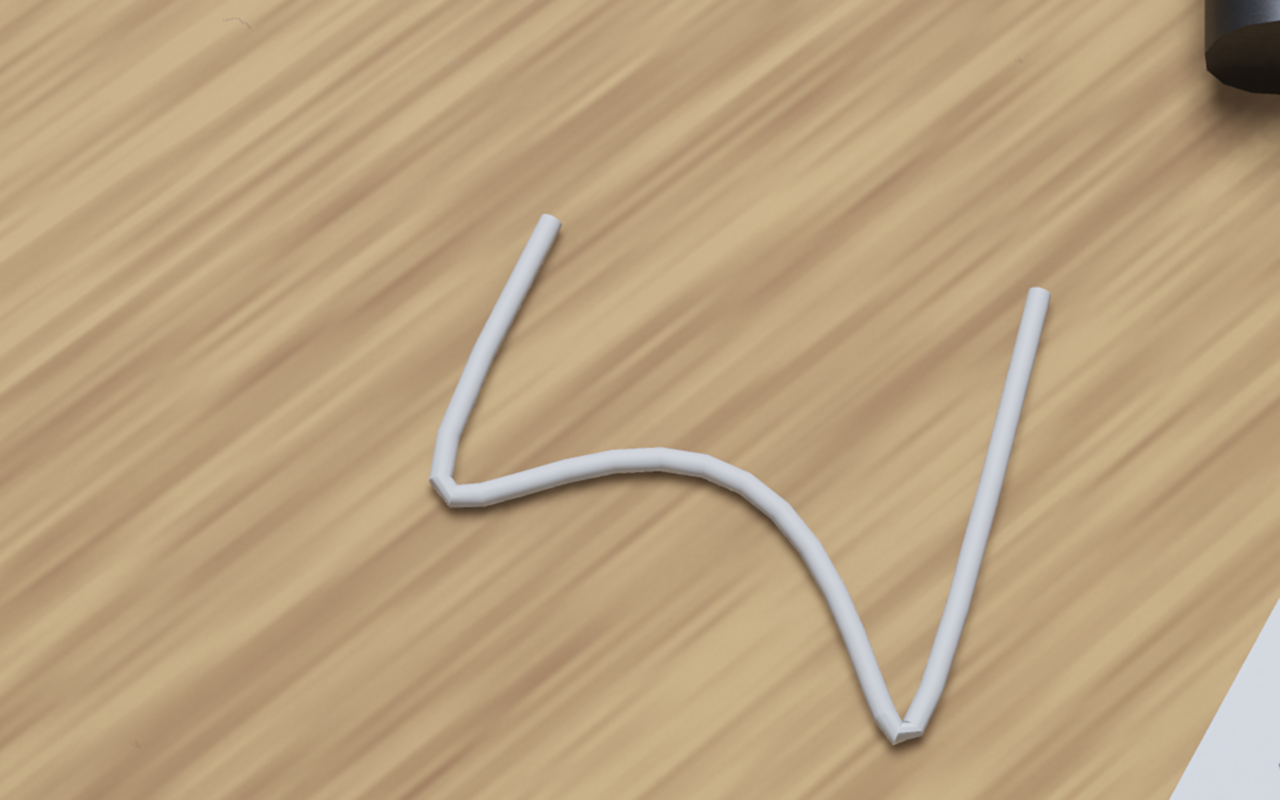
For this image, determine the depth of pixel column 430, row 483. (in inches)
20.7 inches
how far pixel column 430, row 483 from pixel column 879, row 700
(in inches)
3.2 inches
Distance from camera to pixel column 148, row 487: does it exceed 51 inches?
no
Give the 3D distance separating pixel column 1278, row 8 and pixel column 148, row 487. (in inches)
8.1 inches
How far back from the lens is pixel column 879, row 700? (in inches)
20.2 inches
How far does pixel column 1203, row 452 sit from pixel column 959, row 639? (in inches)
2.1 inches
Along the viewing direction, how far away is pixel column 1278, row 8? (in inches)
21.1 inches
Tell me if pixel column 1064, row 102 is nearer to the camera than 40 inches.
yes
